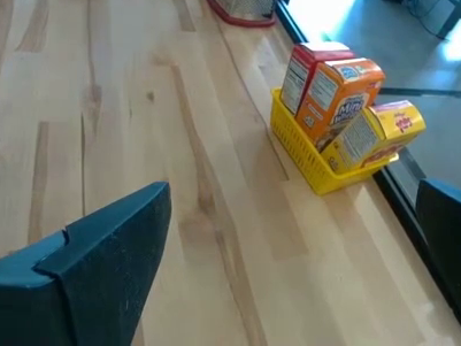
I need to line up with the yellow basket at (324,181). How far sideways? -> 5.6 centimeters to the right
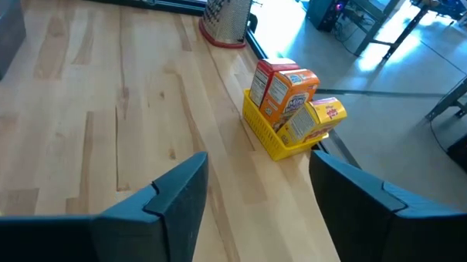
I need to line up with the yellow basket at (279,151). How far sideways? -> 5.6 centimeters to the right
